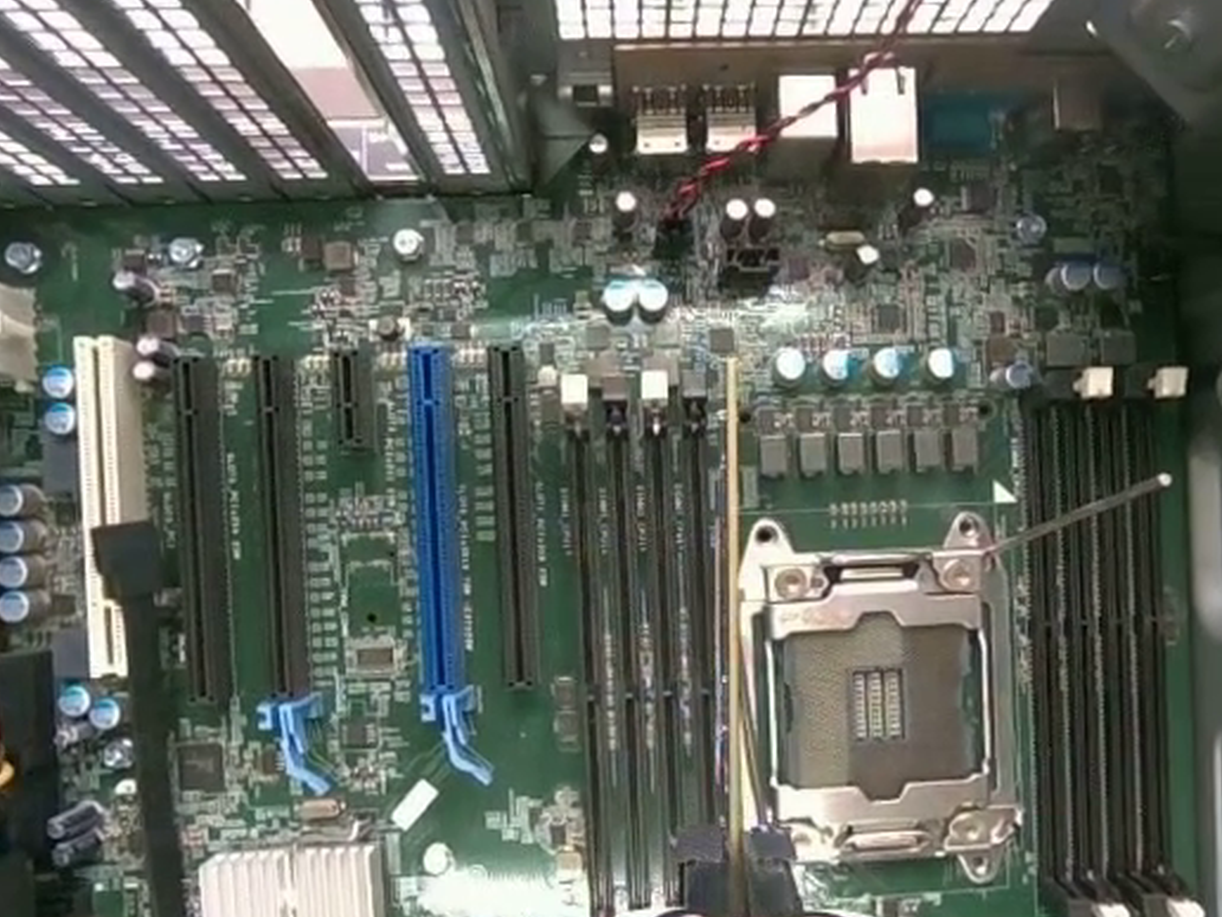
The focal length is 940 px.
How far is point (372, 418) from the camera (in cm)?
24.8
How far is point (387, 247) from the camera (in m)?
0.249
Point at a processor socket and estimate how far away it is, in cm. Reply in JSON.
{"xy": [877, 667], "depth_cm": 25.4}
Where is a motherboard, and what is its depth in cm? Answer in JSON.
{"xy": [588, 536], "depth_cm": 25.0}
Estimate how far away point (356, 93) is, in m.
0.194
